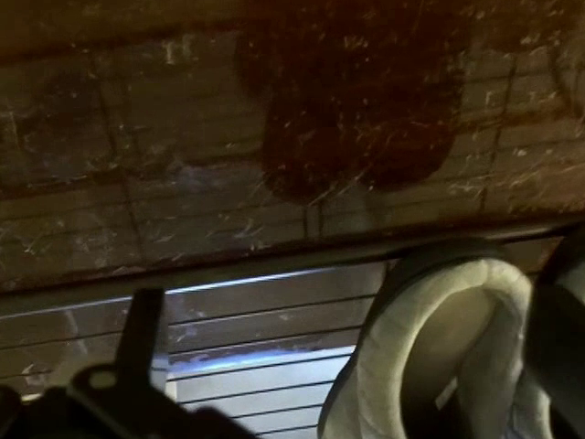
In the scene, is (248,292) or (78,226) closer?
(78,226)

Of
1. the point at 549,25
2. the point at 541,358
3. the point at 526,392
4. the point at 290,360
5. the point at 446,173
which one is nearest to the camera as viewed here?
the point at 541,358

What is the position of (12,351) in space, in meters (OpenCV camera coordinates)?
(-0.280, 0.132, 0.644)

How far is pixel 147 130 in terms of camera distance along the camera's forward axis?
1.602 feet

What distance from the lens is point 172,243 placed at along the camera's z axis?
1.902 feet

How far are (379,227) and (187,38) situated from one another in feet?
0.85

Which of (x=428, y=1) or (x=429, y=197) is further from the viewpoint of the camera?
(x=429, y=197)

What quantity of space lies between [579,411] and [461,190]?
462mm

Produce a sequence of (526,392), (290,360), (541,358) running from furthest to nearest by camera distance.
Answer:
(290,360) → (526,392) → (541,358)

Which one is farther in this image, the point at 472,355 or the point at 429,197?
the point at 429,197

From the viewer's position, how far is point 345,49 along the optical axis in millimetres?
474

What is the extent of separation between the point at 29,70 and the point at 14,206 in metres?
0.13

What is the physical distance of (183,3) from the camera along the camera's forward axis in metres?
0.42

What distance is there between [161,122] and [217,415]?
0.41 meters

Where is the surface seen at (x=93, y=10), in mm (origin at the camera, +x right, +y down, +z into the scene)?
(-126, -132, 413)

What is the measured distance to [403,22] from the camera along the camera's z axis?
18.47 inches

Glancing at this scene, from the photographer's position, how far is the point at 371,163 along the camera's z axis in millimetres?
555

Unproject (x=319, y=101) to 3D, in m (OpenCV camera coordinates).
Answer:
(0.019, -0.088, 0.500)

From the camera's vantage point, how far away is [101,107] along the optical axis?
0.47 meters

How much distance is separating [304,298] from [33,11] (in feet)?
1.22

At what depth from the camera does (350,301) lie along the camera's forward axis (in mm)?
672

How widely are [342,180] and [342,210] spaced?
3.6 centimetres

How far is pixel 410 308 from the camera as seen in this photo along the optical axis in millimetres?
380
